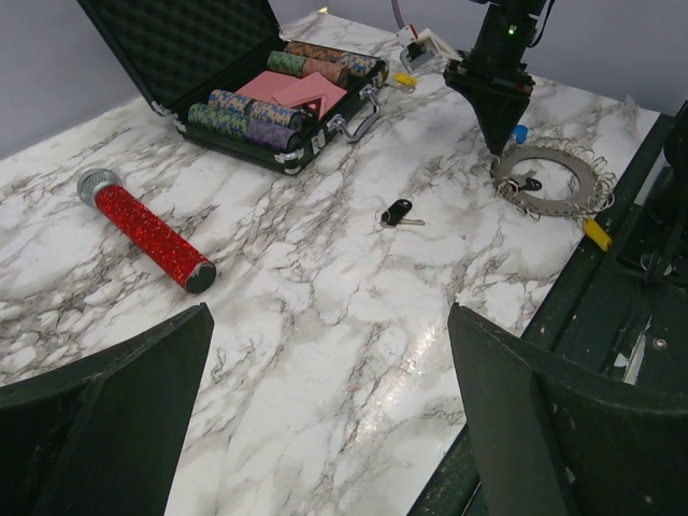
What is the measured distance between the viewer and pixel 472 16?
0.764 meters

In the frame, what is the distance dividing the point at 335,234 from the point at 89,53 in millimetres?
500

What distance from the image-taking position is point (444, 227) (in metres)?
0.494

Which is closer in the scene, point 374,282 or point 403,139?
point 374,282

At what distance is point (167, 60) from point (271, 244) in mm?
340

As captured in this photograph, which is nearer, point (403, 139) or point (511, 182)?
point (511, 182)

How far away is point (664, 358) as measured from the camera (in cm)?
37.8

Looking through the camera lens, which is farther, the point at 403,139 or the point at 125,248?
the point at 403,139

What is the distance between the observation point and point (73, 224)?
0.516 metres

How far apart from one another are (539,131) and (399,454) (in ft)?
1.652

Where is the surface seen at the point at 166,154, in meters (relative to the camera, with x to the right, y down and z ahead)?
(-0.261, -0.157, 0.603)

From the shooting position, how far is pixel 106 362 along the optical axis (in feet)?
0.300

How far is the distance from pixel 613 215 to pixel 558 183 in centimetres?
7.6

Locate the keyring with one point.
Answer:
(527, 184)

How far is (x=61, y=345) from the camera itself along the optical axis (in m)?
0.408

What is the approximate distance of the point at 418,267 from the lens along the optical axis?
0.457m

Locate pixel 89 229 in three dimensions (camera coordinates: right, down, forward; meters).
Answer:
(-0.314, -0.041, 0.510)

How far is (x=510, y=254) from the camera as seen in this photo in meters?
0.466
